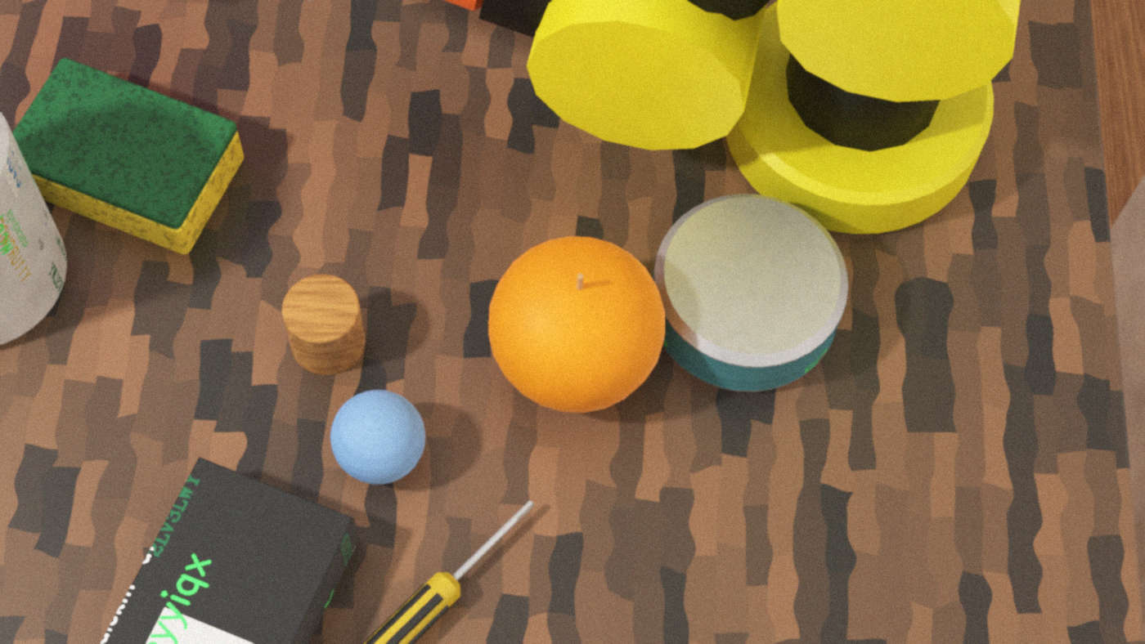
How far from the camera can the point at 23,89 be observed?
85.2cm

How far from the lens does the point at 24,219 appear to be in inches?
29.15

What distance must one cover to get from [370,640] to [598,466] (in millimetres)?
125

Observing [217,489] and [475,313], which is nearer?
[217,489]

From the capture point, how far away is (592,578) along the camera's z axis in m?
0.76

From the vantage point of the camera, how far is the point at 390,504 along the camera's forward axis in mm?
767

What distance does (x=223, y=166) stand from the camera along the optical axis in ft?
2.68

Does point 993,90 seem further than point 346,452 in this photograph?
Yes

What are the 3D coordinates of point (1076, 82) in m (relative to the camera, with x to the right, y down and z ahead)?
(0.245, -0.116, 0.872)

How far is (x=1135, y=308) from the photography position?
4.000ft

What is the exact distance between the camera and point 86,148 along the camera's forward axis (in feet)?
2.64

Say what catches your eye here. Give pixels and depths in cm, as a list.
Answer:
- ball [378,436]: 74.0 cm
- can [749,292]: 77.8 cm

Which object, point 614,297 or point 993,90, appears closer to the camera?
point 614,297

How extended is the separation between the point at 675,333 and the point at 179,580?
23.2 cm

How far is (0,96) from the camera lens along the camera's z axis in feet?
2.79

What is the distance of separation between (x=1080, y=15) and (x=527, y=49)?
0.28 meters

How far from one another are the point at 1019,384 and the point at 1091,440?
0.129 feet

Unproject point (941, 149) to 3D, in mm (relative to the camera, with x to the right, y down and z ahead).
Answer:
(167, -78, 812)
